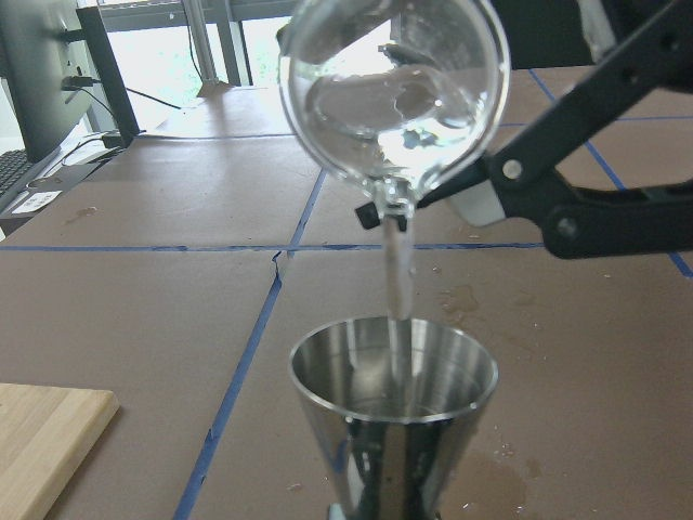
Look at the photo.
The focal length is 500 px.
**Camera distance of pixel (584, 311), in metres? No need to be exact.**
The depth is 0.45 m.

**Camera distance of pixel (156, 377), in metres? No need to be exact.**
Close to 0.42 m.

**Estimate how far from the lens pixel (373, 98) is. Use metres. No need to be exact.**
Looks like 0.12 m.

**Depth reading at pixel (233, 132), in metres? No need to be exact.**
Close to 0.97 m.

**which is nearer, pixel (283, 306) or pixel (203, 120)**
The nearer one is pixel (283, 306).

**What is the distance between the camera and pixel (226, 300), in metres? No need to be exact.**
0.51 m, roughly.

